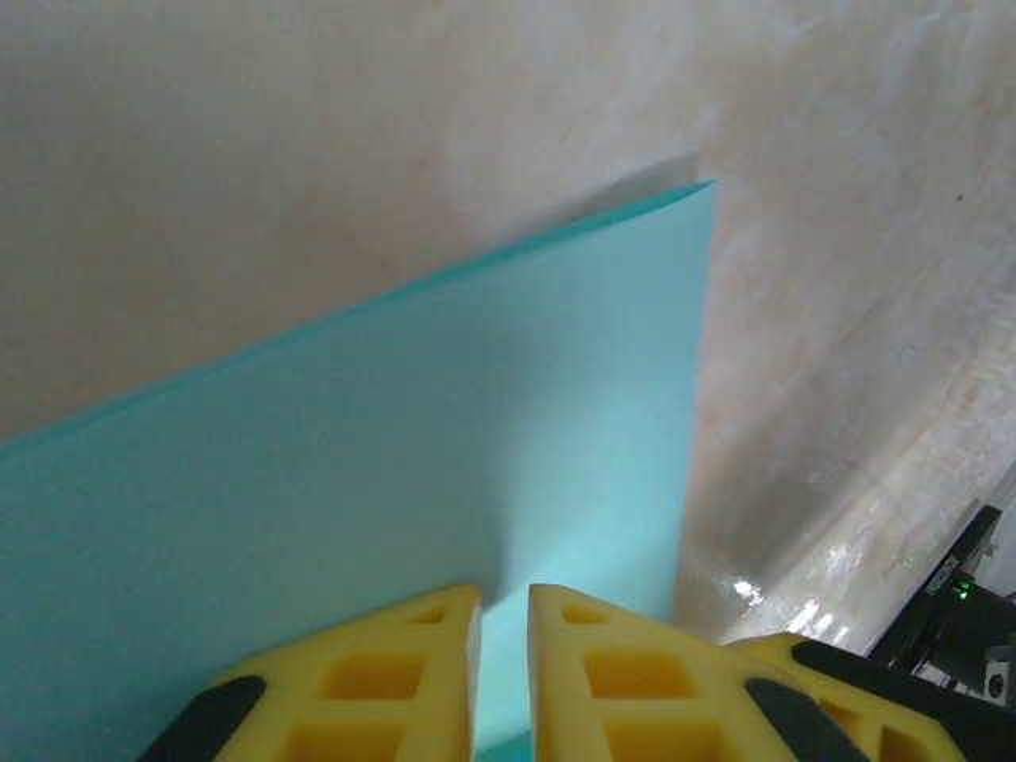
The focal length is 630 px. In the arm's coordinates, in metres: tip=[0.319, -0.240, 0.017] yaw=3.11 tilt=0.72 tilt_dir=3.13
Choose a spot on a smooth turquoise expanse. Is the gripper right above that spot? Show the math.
Smooth turquoise expanse: pixel (477, 445)
Going straight down, the gripper lands at: (489, 602)
Error right in the image ≈ -0.002 m
Error up in the image ≈ 0.029 m
Image right, in the arm's axes = (cos(yaw), sin(yaw)) = (cos(3.11), sin(3.11)) = (-1.000, 0.032)
Image up, in the arm's axes = (-sin(yaw), cos(yaw)) = (-0.032, -1.000)
Move = error right × image right + error up × image up = -0.002 × (-1.000, 0.032) + 0.029 × (-0.032, -1.000) = (0.001, -0.029) m
New position = tip + move = (0.319, -0.240) + (0.001, -0.029) = (0.320, -0.269) m
Length of the move = √(0.001² + (-0.029)²) = 0.029 m
Lined up (within 0.02 m)? 0.029 ≥ 0.02, so no
